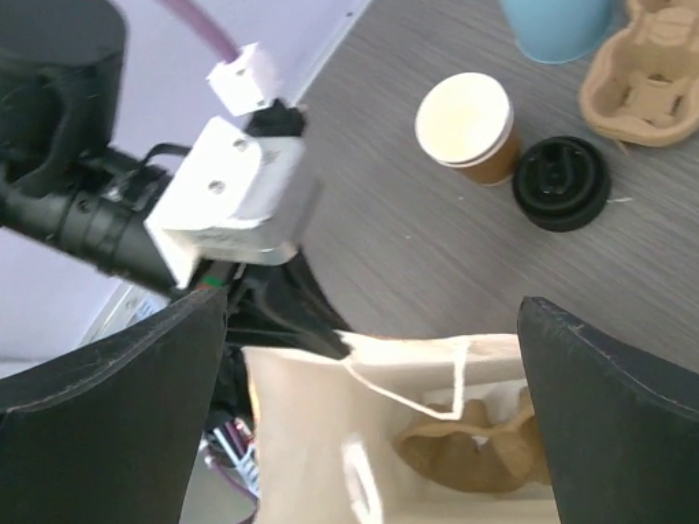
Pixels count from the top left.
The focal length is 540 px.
The point at (107, 266) or the point at (229, 430), farther from camera? Tell me briefly.
The point at (229, 430), it's more distant.
The point at (328, 86) or the point at (159, 393), farther from camera? Tell me briefly.
The point at (328, 86), it's more distant.
The point at (643, 355) or the point at (577, 303), farther from camera? Tell me briefly.
The point at (577, 303), it's more distant.
Tell me the distance from the camera to the point at (147, 279). A rough figure will do. Tell me briefly.
About 253 millimetres from the camera.
How far would I have to move to get from the point at (147, 279) to the point at (577, 303) in a straight line? A rough figure will do. Tell me briefly.
Estimated: 392 millimetres.
How far is the point at (643, 355) to the point at (229, 430)? A rough figure will do. Tell me briefly.
approx 644 millimetres
what's the real distance the point at (159, 393) to the point at (328, 86)
A rough figure will do. Tell me briefly.
Looks like 662 millimetres.
